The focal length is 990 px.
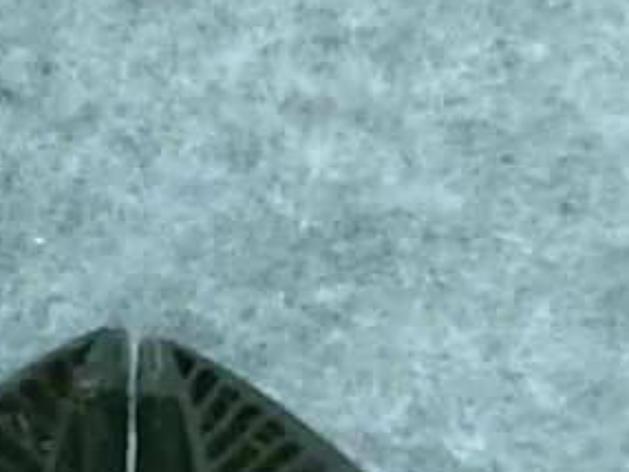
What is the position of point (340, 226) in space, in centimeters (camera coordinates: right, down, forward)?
(0.4, -0.1, 14.1)

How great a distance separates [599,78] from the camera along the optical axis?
14.4 cm

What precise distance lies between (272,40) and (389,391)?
2.05 inches

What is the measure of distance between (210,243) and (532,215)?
45mm

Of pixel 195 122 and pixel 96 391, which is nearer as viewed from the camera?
pixel 96 391

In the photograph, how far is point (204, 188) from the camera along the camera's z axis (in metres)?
0.141

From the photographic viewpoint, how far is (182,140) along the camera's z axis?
0.464ft

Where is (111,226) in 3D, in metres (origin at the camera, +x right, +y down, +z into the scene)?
(-0.029, -0.001, 0.140)

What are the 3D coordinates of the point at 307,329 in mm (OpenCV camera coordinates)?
(-1, 13, 140)

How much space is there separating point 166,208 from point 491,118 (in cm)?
4.7

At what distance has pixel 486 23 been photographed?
14.4cm

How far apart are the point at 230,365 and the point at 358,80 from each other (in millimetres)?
44

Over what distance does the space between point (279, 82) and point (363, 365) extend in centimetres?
4.1

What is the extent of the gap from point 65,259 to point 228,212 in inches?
0.95

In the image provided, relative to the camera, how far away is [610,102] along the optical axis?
143mm

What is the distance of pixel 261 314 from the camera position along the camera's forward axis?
140 millimetres

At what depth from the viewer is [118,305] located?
0.456 feet

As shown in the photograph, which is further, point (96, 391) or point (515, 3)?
point (515, 3)

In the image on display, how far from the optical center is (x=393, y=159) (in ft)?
0.466

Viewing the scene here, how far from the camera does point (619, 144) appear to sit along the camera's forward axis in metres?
0.143
